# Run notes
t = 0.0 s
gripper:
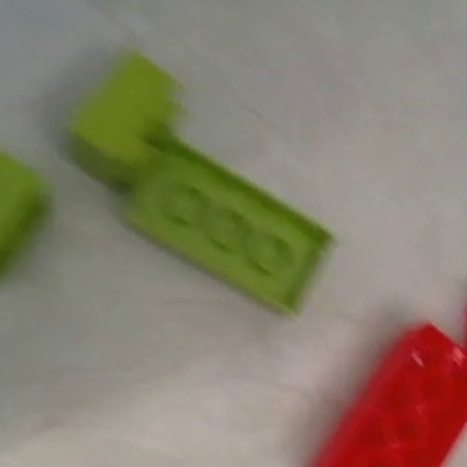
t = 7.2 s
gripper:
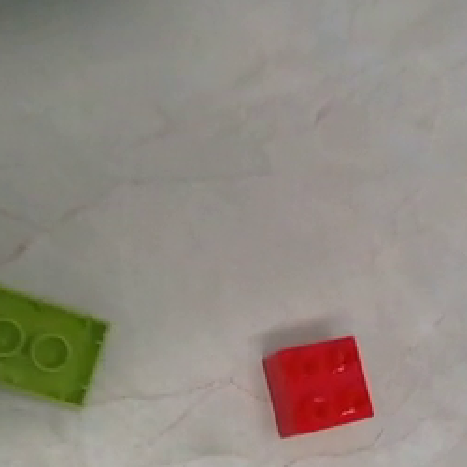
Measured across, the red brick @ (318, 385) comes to 3.6 cm.
